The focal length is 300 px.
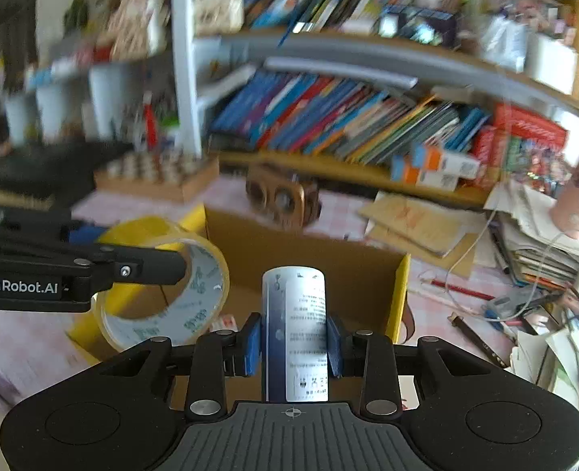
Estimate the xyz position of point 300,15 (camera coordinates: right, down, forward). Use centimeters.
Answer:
(2.0, -46.1, 51.0)

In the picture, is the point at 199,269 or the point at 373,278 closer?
the point at 199,269

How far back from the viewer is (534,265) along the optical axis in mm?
369

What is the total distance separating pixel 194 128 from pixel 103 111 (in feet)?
1.43

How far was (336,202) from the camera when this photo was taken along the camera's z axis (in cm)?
58.3

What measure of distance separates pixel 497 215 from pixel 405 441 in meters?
0.55

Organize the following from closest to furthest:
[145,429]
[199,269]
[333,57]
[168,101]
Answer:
[145,429]
[199,269]
[333,57]
[168,101]

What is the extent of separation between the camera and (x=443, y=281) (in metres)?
0.40

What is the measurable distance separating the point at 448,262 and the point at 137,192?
2.009 feet

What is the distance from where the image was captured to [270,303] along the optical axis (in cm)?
12.5

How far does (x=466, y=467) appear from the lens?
0.03 metres

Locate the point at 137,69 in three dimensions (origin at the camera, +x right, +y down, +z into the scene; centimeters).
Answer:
(-53.8, -59.1, 84.7)

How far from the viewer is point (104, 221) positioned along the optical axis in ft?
1.70

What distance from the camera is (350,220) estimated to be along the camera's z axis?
0.53 m

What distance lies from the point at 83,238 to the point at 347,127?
582 mm

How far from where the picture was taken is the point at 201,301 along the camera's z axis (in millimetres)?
198

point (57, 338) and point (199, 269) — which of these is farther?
point (57, 338)

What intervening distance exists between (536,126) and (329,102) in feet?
1.58

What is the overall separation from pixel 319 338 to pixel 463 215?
0.55 meters

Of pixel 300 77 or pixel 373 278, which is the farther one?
pixel 300 77

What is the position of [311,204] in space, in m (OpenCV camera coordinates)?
(0.035, -0.048, 0.469)

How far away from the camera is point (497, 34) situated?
0.33m

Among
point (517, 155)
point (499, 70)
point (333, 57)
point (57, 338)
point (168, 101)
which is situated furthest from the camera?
point (168, 101)
